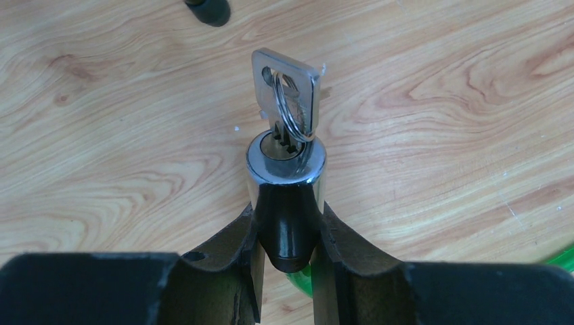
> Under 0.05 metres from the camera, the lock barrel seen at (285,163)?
no
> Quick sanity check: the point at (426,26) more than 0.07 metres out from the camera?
yes
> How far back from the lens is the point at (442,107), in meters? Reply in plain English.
The point at (442,107) sits 0.191 metres from the camera.
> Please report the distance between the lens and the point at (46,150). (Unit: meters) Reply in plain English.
The picture puts the point at (46,150) at a depth of 0.176 metres.
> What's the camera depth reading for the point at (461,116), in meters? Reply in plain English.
The picture puts the point at (461,116) at a depth of 0.193 metres.
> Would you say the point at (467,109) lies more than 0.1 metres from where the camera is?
yes
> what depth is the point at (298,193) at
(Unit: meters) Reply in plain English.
Seen from the camera, the point at (298,193) lies at a depth of 0.077 metres.
